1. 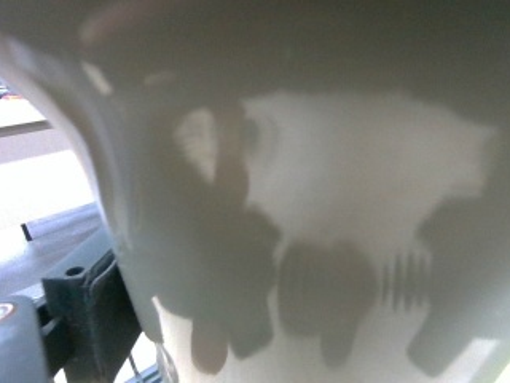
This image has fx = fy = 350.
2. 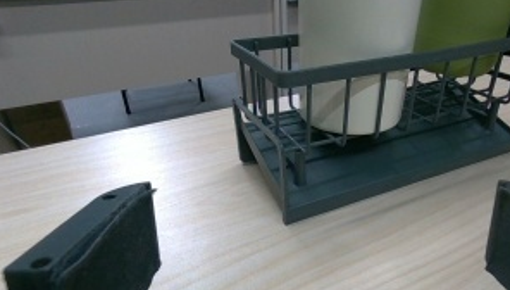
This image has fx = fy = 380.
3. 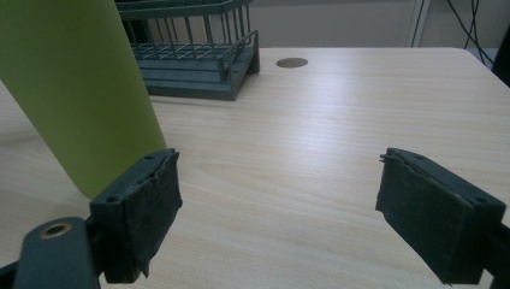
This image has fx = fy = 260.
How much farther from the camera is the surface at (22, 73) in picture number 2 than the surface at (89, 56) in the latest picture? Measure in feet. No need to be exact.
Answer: 4 feet
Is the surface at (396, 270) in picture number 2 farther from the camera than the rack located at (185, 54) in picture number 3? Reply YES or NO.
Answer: NO
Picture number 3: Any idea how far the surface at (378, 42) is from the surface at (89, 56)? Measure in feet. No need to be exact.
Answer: 5 feet
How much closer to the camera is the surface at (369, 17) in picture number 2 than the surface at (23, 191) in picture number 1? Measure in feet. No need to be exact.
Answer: 4 feet
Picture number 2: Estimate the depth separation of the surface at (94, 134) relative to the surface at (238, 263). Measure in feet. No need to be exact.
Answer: 6 feet
